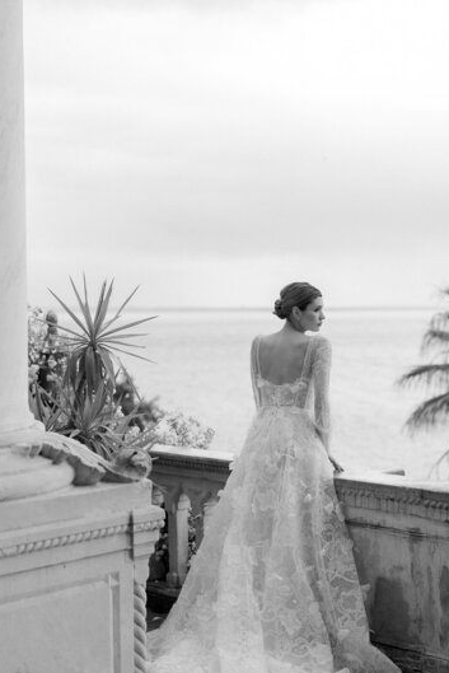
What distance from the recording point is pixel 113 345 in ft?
26.6

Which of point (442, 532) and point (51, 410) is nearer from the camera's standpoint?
point (442, 532)

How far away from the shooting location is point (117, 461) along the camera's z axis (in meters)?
4.34

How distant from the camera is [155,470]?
6.77m

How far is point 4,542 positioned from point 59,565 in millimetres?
274

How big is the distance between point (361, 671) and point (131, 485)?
181 centimetres

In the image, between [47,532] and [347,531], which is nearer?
[47,532]

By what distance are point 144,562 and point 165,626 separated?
159 centimetres

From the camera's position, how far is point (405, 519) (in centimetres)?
563

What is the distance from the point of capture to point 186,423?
923cm

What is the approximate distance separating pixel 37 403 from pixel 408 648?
8.48 feet

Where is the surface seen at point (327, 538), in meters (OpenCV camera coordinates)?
(0.51, 1.00, 5.76)

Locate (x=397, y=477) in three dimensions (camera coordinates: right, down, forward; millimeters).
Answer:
(861, 703, 5815)

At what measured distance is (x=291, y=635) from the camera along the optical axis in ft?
18.0

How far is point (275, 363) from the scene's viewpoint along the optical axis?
5928mm

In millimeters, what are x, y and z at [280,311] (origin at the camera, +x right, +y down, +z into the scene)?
(283, -128, 5909)

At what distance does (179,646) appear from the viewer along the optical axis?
5.62 m

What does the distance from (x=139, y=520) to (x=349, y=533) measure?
6.02 ft

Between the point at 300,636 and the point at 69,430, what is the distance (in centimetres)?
208

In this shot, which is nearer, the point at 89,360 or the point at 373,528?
the point at 373,528

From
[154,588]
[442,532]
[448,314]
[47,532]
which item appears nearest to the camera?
[47,532]

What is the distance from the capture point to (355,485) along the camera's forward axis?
19.0 ft

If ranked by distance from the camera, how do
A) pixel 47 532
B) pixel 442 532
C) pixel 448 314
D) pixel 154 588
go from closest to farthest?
1. pixel 47 532
2. pixel 442 532
3. pixel 154 588
4. pixel 448 314
